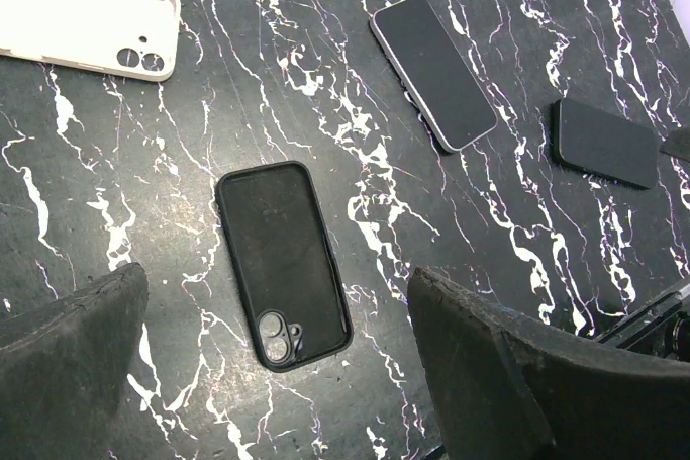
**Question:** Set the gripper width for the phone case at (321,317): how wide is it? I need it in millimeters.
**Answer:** 79 millimeters

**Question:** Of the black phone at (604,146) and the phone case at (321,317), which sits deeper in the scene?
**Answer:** The black phone

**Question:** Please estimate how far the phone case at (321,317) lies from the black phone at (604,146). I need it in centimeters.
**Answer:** 37.0 centimeters

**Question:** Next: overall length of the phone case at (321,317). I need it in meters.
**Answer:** 0.153 meters

